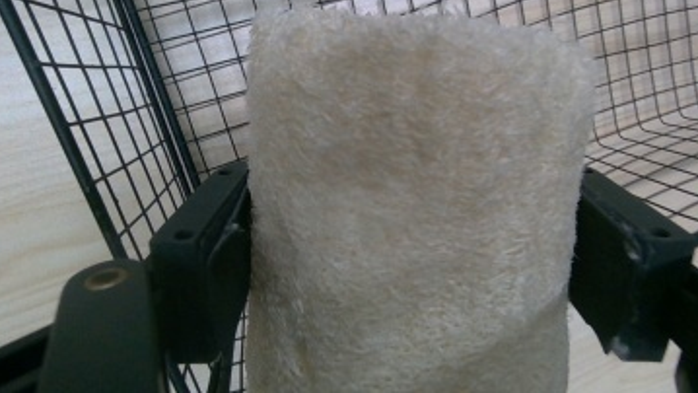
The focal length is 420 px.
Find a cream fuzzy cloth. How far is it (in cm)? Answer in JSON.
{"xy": [420, 113], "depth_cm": 6.4}
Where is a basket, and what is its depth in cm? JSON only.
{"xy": [129, 0], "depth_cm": 15.3}
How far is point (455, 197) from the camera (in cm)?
6.6
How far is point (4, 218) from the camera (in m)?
0.16
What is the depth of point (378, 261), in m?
0.07
